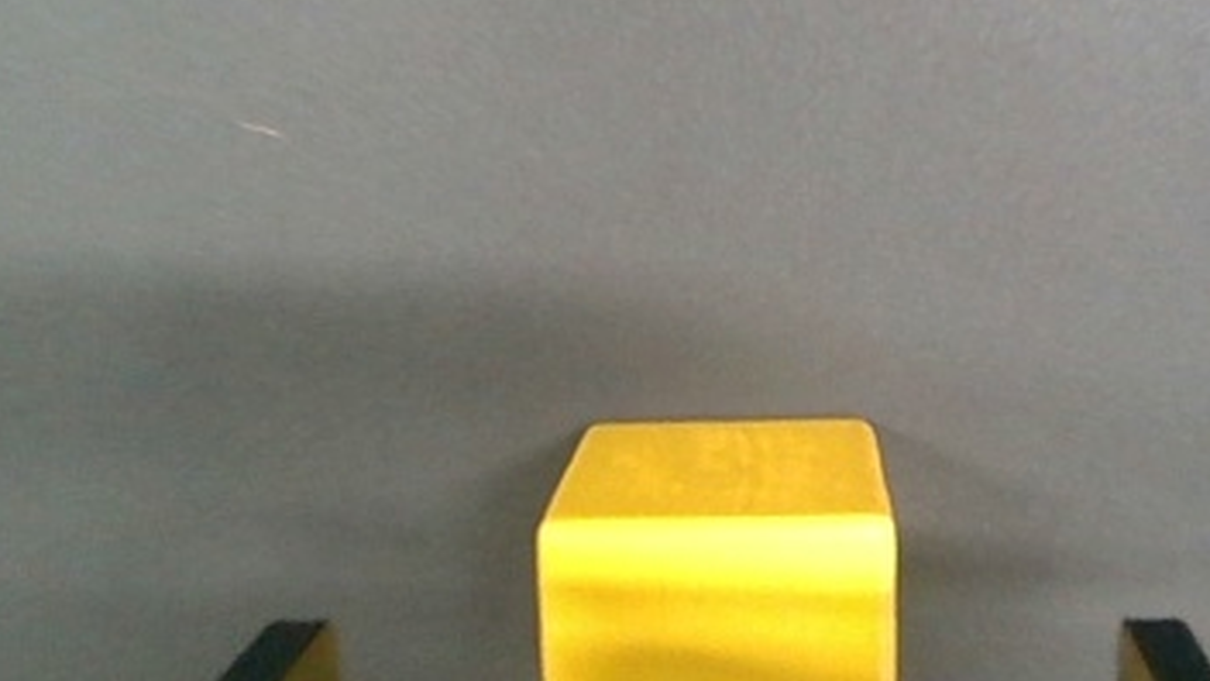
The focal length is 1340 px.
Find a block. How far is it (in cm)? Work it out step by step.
Location: (716, 555)
Edge pixels: (539, 641), (893, 632)
Span in the image = √((893 − 539)² + (641 − 632)²) = 354 px
True span ≈ 4.7 cm
Distance from the camera = focal length × true span / span in the image = 1340 × 4.7 / 354 = 17.8 cm
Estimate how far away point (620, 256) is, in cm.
23.0
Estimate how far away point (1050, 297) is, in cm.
23.4
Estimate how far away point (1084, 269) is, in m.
0.233
